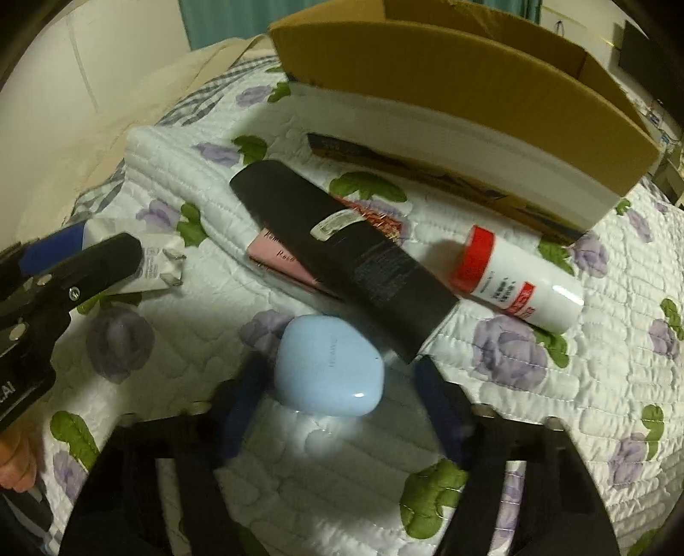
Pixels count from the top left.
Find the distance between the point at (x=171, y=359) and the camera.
4.1 inches
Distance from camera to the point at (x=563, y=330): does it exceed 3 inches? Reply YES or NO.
YES
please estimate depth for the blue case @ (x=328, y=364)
3.8 inches
